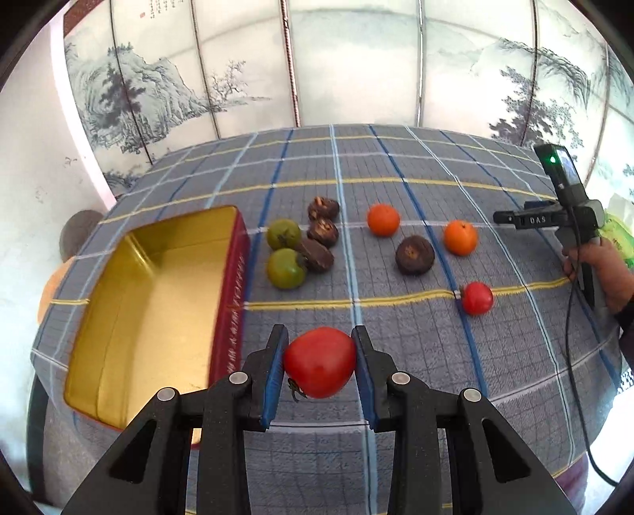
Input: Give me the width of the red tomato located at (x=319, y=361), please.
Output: 1.2 in
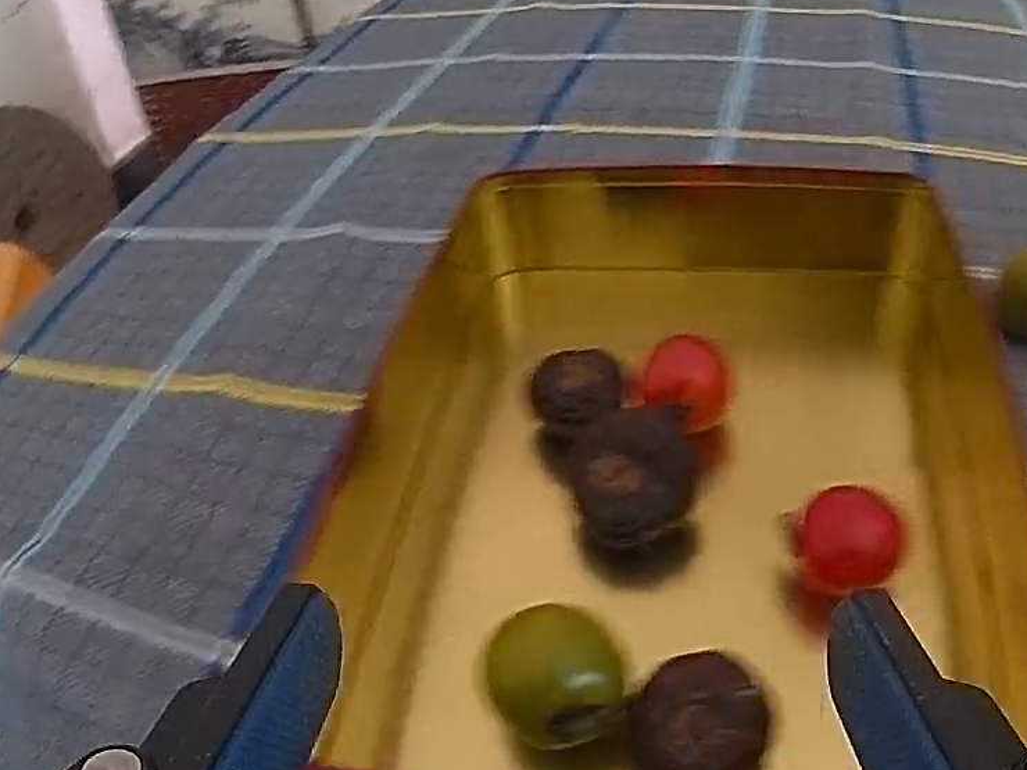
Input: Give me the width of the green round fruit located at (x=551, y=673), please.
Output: 1.3 in
